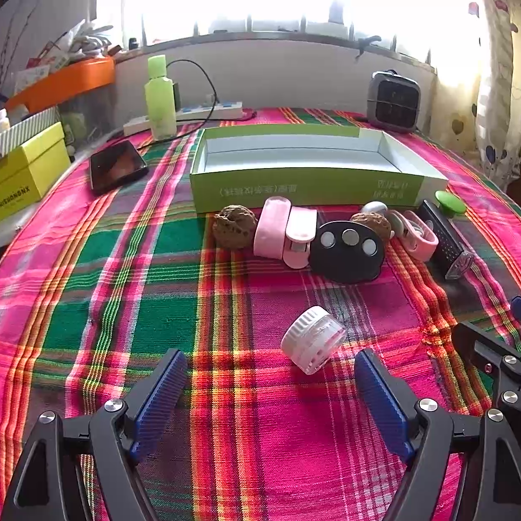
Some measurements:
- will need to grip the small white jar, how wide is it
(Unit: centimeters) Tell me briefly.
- 2.6 cm
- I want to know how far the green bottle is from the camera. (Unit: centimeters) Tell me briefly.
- Around 30.9 cm.
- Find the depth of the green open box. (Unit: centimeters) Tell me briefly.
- Looks like 19.1 cm.
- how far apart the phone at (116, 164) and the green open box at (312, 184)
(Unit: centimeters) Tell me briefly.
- Straight line: 26.0 cm.
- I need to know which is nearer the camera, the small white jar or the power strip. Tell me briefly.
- The small white jar is the nearer one.
